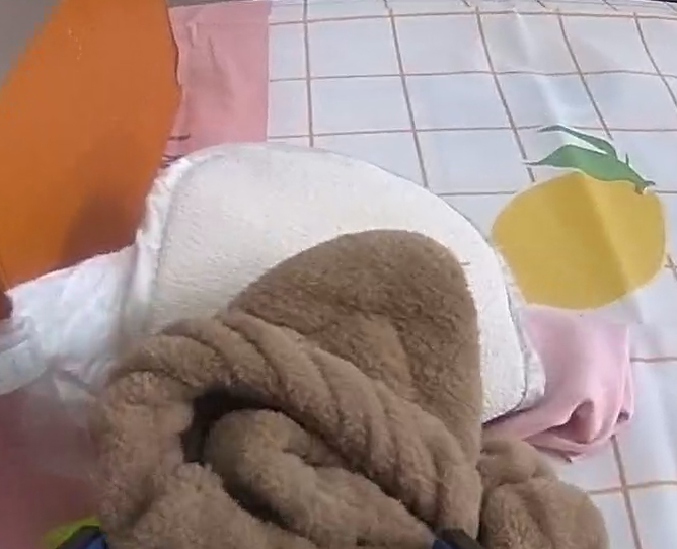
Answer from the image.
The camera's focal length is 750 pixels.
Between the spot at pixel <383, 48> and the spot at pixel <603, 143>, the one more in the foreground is the spot at pixel <603, 143>.
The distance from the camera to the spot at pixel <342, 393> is 6.3 in.
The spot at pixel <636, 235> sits 12.2 in from the camera.
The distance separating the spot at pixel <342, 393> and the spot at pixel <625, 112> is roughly 11.2 in.
